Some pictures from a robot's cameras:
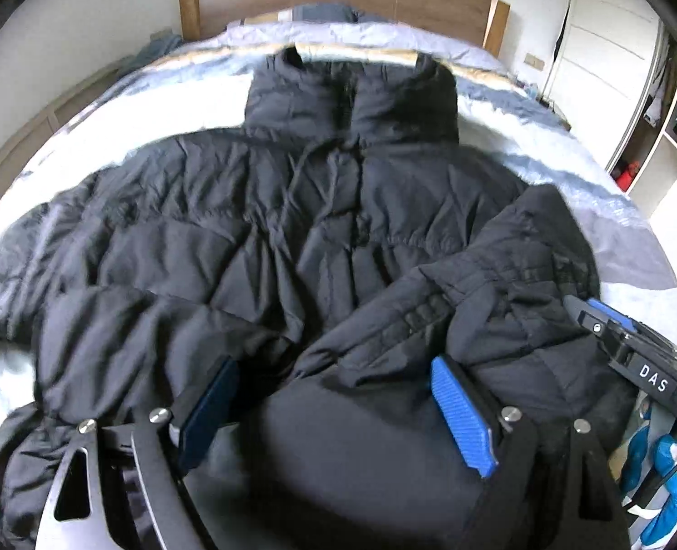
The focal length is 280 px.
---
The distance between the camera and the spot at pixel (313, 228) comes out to 21.6 centimeters.
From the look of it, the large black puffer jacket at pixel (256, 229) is 20.8 centimeters from the camera.
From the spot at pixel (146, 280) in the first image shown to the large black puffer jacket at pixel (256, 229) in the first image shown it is 9.3 centimeters.
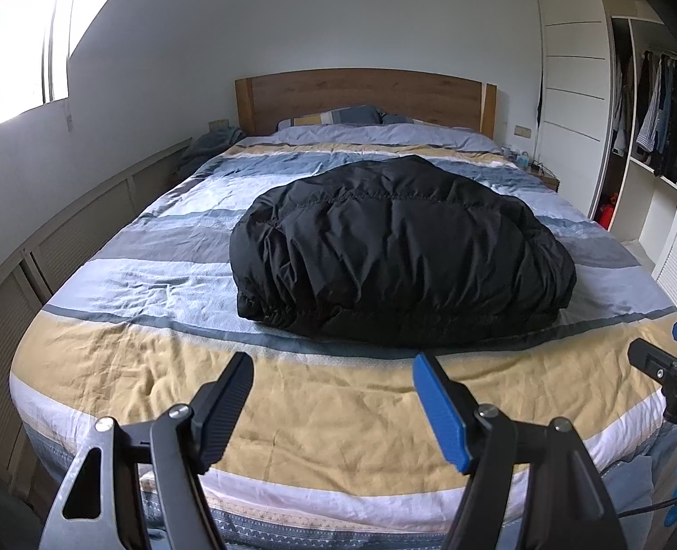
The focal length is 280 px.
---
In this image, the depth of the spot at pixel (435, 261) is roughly 30.8 centimeters.
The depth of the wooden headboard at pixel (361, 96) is 165.2 centimeters.
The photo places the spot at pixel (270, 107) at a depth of 169.8 centimeters.
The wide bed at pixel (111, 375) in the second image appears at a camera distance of 30.3 centimeters.
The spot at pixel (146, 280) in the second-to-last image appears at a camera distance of 15.9 centimeters.
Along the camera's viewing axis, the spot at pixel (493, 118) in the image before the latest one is 49.0 centimeters out.
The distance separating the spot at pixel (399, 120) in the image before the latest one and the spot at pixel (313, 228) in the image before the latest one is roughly 17.8 centimeters.
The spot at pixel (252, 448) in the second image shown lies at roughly 24.7 centimeters from the camera.
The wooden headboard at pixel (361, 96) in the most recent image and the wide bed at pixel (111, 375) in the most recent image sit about 200.4 centimeters from each other.
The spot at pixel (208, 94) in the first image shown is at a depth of 46.2 centimeters.
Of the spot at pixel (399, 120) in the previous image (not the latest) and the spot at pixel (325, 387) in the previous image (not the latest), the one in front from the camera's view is the spot at pixel (325, 387) in the previous image (not the latest).
